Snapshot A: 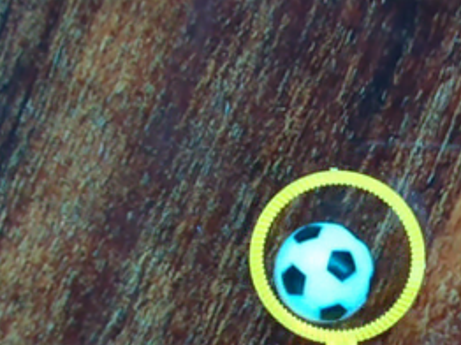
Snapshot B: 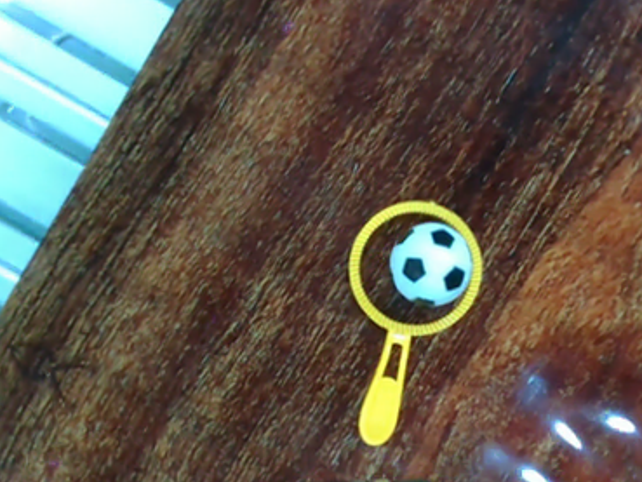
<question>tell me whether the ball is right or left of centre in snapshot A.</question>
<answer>right</answer>
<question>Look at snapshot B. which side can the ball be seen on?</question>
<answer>right</answer>
